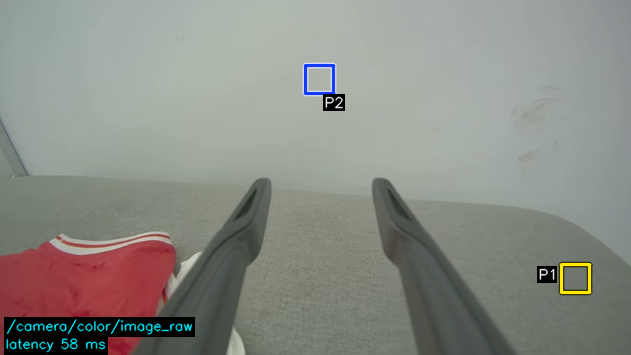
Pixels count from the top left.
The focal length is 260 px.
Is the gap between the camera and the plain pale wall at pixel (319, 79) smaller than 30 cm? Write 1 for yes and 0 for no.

0

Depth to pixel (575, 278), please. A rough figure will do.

27 cm

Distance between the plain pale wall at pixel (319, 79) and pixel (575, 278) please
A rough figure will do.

49 cm

